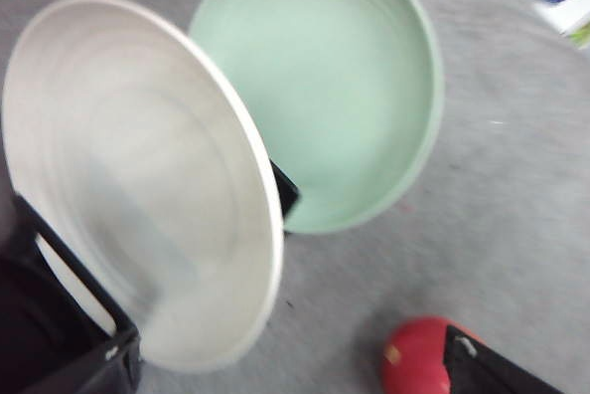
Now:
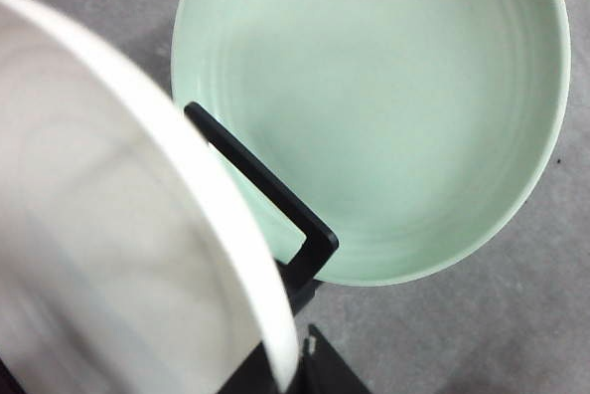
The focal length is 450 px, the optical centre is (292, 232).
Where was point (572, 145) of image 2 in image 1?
[468, 158]
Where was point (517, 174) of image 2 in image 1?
[416, 154]
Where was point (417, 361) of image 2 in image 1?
[351, 297]
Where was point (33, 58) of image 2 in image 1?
[136, 50]
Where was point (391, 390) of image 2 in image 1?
[332, 315]
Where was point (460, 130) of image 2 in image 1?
[383, 127]
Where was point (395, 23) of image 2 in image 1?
[344, 55]
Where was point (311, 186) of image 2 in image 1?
[281, 164]
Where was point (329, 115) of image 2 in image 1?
[296, 114]
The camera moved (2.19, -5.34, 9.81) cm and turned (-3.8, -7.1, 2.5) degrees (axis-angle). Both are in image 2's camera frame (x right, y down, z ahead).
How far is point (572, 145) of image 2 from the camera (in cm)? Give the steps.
In image 1: (468, 158)
Lens distortion: small
Without the rotation = (468, 158) rotated by (3.8, 7.1, -2.5) degrees = (535, 112)
Parallax in x = 535 - 572 = -37 px
Pixels from centre = 535 - 292 = 243 px
Depth = (focal length × move right - pixels from centre × move ahead) / parallax = (450 × 2.19 - 243 × 9.81) / (-37) = (985.5 - 2383.83) / (-37) = -1398.33 / (-37) = 37.8 cm
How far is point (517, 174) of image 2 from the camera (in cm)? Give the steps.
In image 1: (416, 154)
Lens distortion: small
Without the rotation = (416, 154) rotated by (3.8, 7.1, -2.5) degrees = (476, 112)
Parallax in y = 112 - 174 = -62 px
Pixels from centre = 112 - 232 = -120 px
Depth = (focal length × move down - pixels from centre × move ahead) / parallax = (450 × (-5.34) - (-120) × 9.81) / (-62) = (-2403 - (-1177.2)) / (-62) = -1225.8 / (-62) = 19.8 cm
